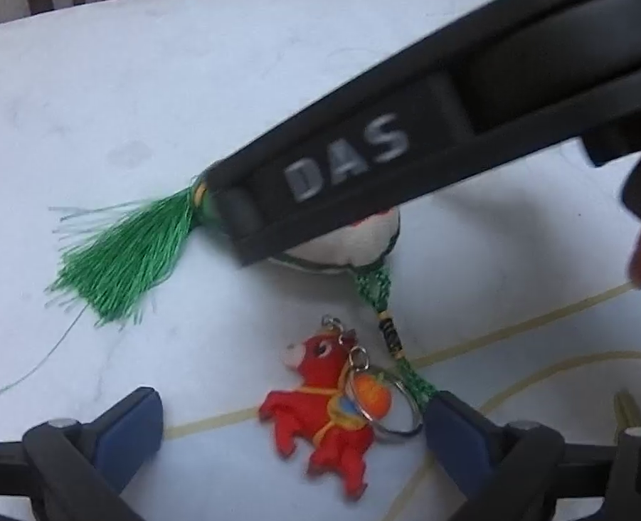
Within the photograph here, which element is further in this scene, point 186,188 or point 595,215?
point 595,215

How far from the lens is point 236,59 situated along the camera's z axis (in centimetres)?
27.8

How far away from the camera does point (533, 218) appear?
0.23m

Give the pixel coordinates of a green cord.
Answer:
[393, 339]

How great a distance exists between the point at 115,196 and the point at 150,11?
172 millimetres

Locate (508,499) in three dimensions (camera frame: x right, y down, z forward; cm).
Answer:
(2.9, 3.6, 7.0)

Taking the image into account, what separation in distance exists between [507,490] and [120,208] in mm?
181

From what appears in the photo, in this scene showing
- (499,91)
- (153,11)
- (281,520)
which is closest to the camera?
(499,91)

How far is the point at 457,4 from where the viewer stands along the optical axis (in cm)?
36.1

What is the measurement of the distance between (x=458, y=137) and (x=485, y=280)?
0.14m

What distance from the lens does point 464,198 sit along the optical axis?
0.23 m

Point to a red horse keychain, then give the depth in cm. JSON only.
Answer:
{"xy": [329, 417], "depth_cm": 14.8}

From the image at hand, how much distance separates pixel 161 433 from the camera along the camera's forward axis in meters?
0.14

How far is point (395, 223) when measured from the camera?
0.18m

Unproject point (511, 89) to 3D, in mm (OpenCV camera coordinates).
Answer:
(27, -24, 69)

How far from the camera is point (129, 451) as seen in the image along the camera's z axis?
0.12 meters

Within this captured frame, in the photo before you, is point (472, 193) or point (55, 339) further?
point (472, 193)

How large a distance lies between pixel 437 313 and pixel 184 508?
11.0 centimetres

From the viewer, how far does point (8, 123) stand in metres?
0.23
